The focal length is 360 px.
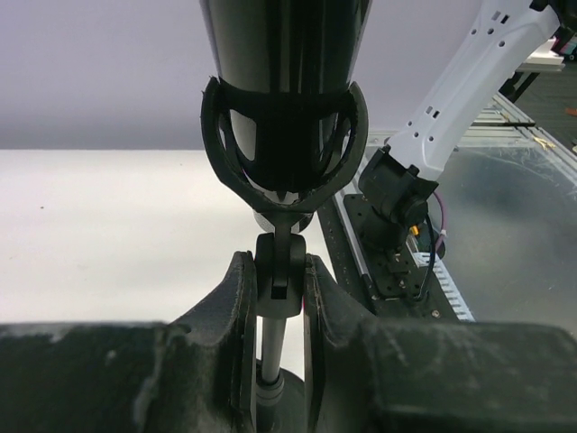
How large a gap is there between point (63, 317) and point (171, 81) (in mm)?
429

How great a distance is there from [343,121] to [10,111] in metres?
0.741

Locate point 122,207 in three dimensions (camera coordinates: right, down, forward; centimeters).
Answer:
(-25.2, -1.6, 53.2)

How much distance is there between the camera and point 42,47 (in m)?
0.561

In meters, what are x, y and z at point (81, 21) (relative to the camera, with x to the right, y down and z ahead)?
(-0.324, -0.307, 0.545)

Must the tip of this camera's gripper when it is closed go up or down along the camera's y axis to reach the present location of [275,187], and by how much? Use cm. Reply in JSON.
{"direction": "up", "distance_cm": 2.8}

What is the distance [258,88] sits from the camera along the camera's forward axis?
0.092 meters

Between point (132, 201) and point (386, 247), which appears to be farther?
point (132, 201)

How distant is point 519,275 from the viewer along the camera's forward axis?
514mm

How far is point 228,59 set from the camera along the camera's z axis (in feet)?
0.296

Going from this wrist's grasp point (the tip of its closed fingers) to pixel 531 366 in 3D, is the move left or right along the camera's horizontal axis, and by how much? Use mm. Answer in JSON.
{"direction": "right", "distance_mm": 25}

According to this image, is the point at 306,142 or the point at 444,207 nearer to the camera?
the point at 306,142

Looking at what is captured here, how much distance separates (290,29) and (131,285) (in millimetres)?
429

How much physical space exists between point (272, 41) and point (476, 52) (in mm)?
354

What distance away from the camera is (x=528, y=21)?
1.058 ft

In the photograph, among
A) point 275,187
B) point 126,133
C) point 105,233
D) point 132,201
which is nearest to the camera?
point 275,187

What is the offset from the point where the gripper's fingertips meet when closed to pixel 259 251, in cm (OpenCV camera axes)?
(-0.8, -0.6, -2.1)

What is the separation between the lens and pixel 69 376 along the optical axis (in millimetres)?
31

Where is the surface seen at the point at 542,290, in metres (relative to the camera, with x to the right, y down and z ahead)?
(0.360, 0.102, 0.499)

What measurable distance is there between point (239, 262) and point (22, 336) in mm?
96

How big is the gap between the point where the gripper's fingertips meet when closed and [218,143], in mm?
62

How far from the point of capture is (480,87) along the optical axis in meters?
0.358

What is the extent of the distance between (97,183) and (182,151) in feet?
0.510

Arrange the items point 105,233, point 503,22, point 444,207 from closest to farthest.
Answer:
point 503,22 → point 105,233 → point 444,207

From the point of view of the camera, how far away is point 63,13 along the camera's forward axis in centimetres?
53.4

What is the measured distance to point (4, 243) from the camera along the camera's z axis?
0.463 metres

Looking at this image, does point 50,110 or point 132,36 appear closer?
point 132,36
